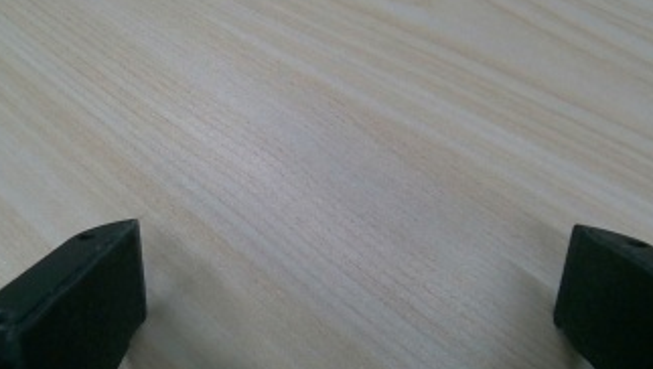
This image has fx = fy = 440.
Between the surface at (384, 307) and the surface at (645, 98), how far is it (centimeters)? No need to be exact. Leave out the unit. 10
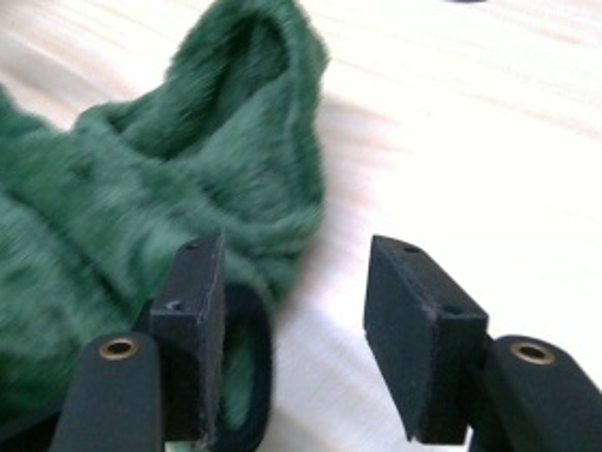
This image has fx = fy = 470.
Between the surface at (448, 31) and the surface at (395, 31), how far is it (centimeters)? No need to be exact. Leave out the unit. 3
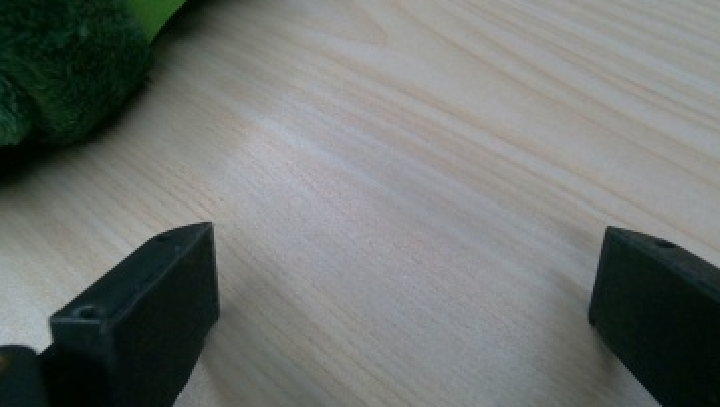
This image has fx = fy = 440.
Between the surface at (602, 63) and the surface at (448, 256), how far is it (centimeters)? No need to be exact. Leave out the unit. 9
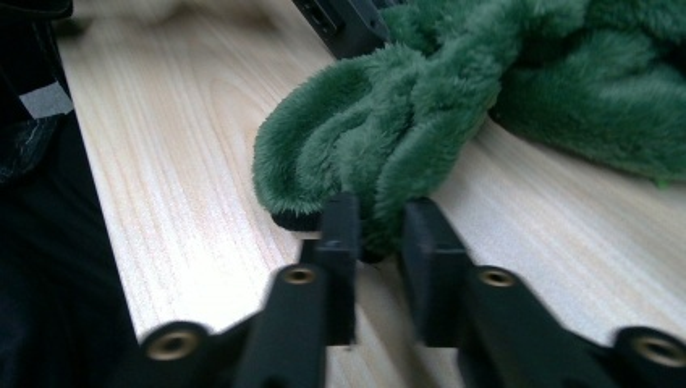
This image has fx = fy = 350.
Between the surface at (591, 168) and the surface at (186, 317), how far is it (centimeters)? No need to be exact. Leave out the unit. 15
